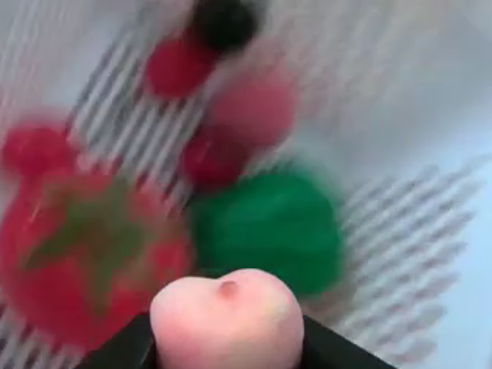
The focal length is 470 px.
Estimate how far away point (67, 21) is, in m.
0.154
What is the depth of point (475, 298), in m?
0.138
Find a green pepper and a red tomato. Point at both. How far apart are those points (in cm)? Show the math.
Green pepper: pixel (264, 223), depth ≈ 16.3 cm
Red tomato: pixel (47, 289), depth ≈ 12.4 cm
Offset in the image plane ≈ 6.7 cm
Depth offset = 16.3 - 12.4 = 3.9 cm
Distance = √(offset in the image plane² + depth offset²) = √(6.7² + 3.9²) = 7.8 cm
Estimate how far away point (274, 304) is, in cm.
9.4
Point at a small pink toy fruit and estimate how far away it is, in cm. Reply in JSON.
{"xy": [229, 324], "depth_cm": 9.1}
